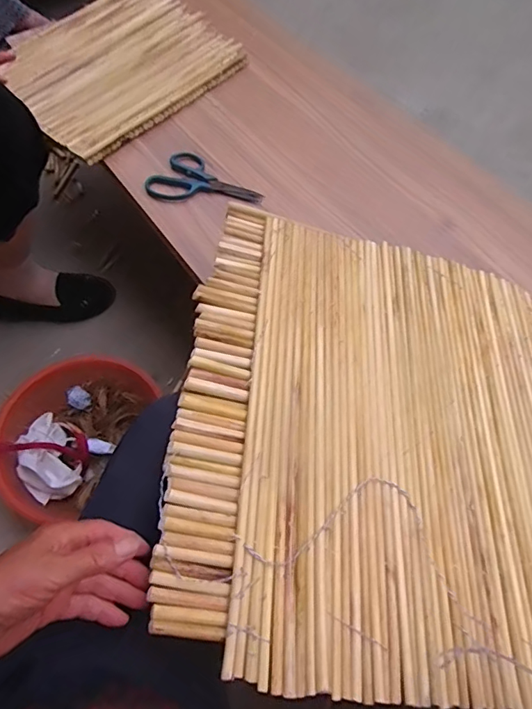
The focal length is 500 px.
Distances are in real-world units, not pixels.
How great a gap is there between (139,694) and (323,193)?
0.675 m

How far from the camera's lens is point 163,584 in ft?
1.216

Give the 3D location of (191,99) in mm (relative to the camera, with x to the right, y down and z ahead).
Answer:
(-129, -443, 861)

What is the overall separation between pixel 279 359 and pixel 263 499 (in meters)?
0.134

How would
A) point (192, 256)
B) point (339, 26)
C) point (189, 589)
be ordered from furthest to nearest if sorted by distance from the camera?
point (339, 26) → point (192, 256) → point (189, 589)

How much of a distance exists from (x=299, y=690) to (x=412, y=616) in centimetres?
10.8

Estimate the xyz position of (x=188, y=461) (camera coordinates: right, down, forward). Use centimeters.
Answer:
(-6.5, 8.9, 41.8)

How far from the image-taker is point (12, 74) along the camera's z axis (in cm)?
85.5

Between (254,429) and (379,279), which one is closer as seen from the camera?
(254,429)

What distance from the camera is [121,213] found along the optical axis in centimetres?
107.6

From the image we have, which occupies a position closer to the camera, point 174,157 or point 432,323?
point 432,323

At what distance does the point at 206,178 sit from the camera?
0.770 metres

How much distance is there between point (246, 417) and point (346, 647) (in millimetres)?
196

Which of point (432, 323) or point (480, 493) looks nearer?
point (480, 493)

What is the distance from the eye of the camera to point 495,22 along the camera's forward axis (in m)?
1.371

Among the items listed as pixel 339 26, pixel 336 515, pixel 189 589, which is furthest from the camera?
pixel 339 26

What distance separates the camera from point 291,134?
839 mm

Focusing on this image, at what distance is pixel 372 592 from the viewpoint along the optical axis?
400 mm

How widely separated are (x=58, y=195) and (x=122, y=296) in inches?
13.52

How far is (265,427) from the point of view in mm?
444

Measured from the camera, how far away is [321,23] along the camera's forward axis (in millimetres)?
1346

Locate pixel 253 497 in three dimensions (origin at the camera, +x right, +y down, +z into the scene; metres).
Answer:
(-0.010, 0.118, 0.412)

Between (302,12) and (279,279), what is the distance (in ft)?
3.965
